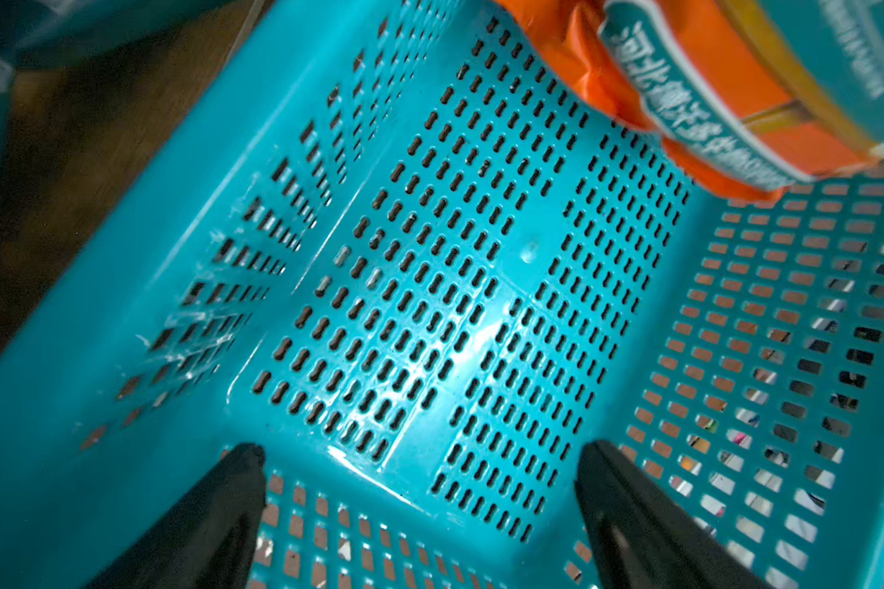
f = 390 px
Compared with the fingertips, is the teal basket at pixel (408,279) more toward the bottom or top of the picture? Top.
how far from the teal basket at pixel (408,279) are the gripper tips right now 3.9 in.
